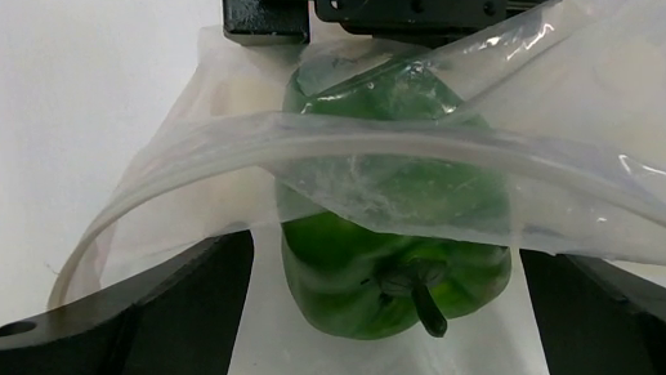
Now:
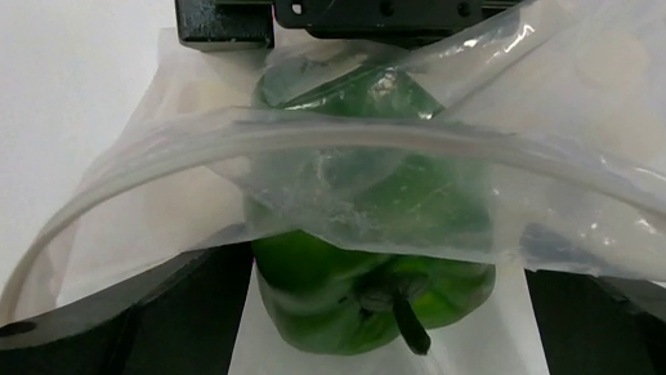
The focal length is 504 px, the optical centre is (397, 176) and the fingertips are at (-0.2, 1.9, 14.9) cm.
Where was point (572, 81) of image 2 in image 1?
[590, 84]
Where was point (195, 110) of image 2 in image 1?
[233, 108]
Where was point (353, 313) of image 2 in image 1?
[374, 297]
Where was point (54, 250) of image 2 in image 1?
[100, 239]
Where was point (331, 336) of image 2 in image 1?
[352, 318]
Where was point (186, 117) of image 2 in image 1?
[227, 119]
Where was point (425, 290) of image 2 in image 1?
[443, 278]
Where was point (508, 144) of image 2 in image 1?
[522, 154]
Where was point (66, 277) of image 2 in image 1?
[109, 257]
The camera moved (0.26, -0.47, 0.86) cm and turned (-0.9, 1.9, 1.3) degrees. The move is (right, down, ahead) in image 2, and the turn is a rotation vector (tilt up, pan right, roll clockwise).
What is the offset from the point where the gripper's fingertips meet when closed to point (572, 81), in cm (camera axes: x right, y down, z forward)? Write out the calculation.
Same point in image 1: (590, 84)
Lens distortion: small
Without the rotation = (590, 84) rotated by (0.9, -1.9, -1.3) degrees = (569, 73)
Parallax in y = 73 - 81 = -8 px, too small to triangulate
Depth ≈ 21.7 cm
Right of the camera = (x - centre x) × depth / focal length = (572 - 397) × 21.7 / 504 = 7.5 cm
Down from the camera = (y - centre y) × depth / focal length = (81 - 176) × 21.7 / 504 = -4.1 cm
Offset = (right, down, depth) - fingertips = (7.5, -4.1, 21.7) - (-0.2, 1.9, 14.9) = (7.7, -6.0, 6.8) cm
If I closed now, would that point be between the fingertips? no
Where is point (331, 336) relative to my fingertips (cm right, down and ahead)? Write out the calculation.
Same point in image 1: (352, 318)
Lens distortion: small
Without the rotation = (352, 318) rotated by (0.9, -1.9, -1.3) degrees = (338, 311)
Parallax in y = 311 - 336 = -25 px
Pixels from centre = 311 - 176 = 135 px
Depth = (focal length × move down - pixels from centre × move ahead) / parallax = (504 × (-0.47) - 135 × 0.86) / (-25) = (-236.88 - 116.1) / (-25) = -352.98 / (-25) = 14.1 cm
Right of the camera = (x - centre x) × depth / focal length = (331 - 397) × 14.1 / 504 = -1.8 cm
Down from the camera = (y - centre y) × depth / focal length = (336 - 176) × 14.1 / 504 = 4.5 cm
Offset = (right, down, depth) - fingertips = (-1.8, 4.5, 14.1) - (-0.2, 1.9, 14.9) = (-1.6, 2.6, -0.8) cm
If I closed now, would that point be between the fingertips? maybe
